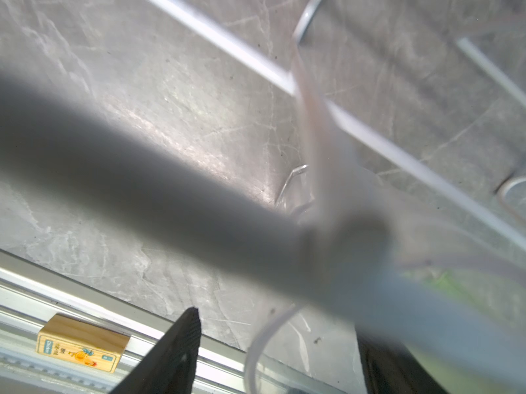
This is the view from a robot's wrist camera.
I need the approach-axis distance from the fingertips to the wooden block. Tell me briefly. About 0.044 m.
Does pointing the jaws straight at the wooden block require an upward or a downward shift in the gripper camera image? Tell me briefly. Down, in the image.
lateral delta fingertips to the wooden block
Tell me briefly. 0.161 m left.
